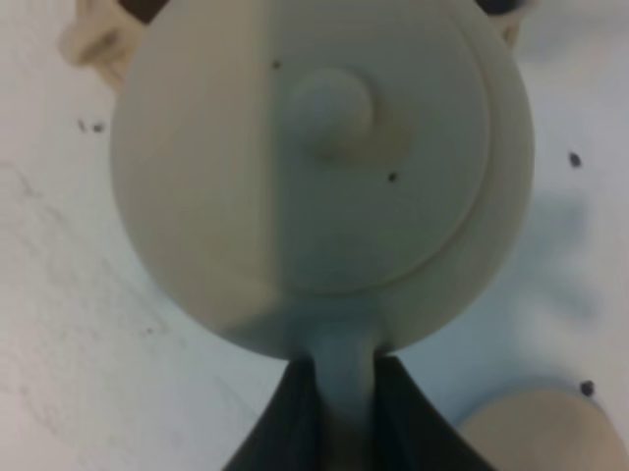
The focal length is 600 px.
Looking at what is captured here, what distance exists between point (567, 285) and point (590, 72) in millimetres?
103

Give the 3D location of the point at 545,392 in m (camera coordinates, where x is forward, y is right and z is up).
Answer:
(0.280, 0.106, -0.072)

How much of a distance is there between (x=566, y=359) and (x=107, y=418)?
0.206 m

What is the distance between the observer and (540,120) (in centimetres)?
28.4

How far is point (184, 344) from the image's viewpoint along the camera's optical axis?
0.801 ft

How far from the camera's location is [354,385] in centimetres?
10.4

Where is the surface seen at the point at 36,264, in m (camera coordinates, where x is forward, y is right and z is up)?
(0.231, -0.107, -0.011)

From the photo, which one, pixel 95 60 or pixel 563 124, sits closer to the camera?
pixel 95 60

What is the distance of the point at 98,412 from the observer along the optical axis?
0.775 feet

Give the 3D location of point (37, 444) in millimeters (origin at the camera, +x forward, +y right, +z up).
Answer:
(231, -106, -80)

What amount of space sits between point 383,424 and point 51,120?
191mm

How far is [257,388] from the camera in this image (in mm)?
251

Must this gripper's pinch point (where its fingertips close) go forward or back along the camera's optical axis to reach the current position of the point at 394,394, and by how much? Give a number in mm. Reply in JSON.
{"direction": "back", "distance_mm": 22}

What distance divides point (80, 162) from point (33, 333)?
0.068 metres

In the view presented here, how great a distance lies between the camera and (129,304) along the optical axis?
23.9cm

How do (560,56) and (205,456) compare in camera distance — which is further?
(560,56)

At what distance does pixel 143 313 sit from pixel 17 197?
0.065 meters

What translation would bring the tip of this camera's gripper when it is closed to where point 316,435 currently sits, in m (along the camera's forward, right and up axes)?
(-0.021, -0.002, -0.003)

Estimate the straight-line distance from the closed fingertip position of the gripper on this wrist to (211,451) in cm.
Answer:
14.7

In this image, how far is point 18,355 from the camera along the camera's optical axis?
0.751 ft

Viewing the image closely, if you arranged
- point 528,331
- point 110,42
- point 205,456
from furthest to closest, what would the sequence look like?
point 528,331 → point 205,456 → point 110,42

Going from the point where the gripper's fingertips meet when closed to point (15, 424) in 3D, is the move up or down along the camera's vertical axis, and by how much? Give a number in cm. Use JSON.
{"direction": "down", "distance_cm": 4.1}

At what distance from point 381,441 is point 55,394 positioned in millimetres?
175

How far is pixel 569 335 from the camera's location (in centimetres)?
28.6

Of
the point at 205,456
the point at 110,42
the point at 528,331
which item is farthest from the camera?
the point at 528,331

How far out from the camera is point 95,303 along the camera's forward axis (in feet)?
0.774
